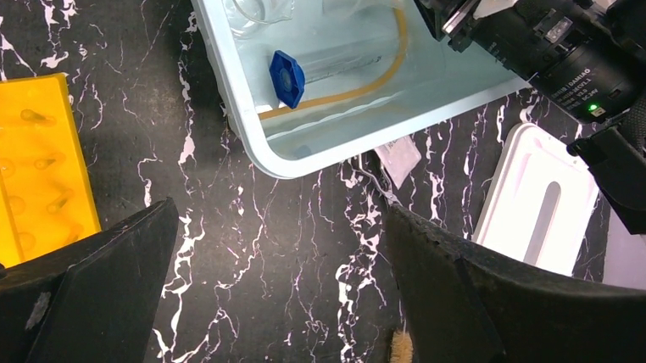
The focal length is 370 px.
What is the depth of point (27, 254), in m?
0.302
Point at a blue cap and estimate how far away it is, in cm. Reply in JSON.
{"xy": [286, 72], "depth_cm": 35.2}
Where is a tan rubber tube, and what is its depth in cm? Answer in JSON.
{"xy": [397, 65], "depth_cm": 43.2}
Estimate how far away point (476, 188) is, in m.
0.506
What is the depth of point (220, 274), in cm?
38.4
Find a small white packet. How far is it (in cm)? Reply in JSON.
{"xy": [399, 154], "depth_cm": 44.2}
